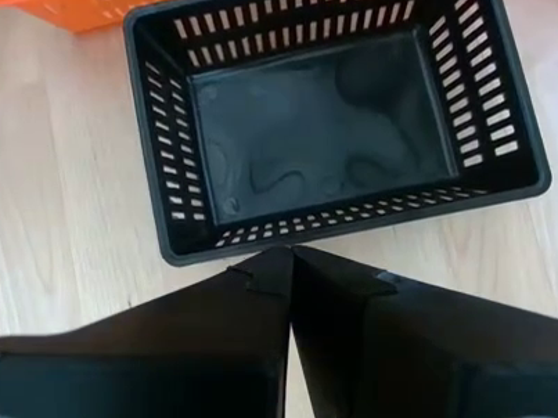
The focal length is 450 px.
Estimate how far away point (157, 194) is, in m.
0.18
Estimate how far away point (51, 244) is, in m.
0.24
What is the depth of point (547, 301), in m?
0.21
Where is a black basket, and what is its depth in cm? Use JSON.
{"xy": [335, 115], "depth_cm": 23.1}
